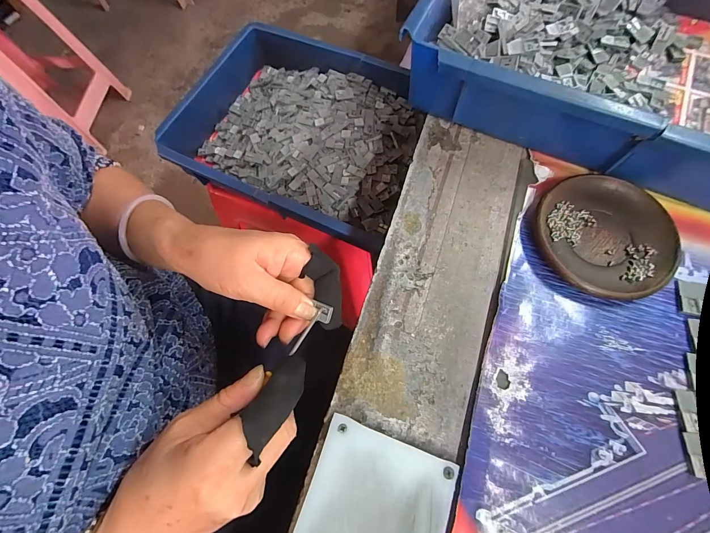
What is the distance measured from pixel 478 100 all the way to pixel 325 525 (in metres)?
0.35

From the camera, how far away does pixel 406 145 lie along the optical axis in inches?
20.02

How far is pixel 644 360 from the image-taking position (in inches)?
10.16

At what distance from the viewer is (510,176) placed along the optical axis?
0.32 m

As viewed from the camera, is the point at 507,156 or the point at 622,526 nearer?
the point at 622,526

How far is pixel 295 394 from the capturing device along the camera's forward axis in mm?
221

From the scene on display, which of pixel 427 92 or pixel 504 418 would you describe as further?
pixel 427 92

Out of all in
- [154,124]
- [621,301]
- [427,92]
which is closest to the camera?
[621,301]

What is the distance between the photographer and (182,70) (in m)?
1.41

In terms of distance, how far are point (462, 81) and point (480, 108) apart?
0.099ft

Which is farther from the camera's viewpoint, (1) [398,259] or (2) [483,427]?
(1) [398,259]

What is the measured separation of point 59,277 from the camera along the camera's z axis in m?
0.19

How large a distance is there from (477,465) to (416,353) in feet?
0.28

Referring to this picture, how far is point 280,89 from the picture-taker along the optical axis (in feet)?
1.83

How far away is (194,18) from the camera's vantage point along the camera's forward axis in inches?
57.84

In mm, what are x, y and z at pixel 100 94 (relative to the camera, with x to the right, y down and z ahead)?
(-1004, -678, 1299)

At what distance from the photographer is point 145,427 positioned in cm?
23.9

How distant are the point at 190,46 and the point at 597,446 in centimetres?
182.5

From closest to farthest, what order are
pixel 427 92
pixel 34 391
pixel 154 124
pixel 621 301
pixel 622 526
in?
pixel 34 391 < pixel 622 526 < pixel 621 301 < pixel 427 92 < pixel 154 124

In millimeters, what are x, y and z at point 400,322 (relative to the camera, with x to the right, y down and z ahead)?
(37, 47, 273)

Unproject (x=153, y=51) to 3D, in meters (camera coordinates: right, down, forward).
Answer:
(-0.878, -0.940, 1.440)

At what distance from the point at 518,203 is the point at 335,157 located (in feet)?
0.89

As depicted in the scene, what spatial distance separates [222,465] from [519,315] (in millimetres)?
235
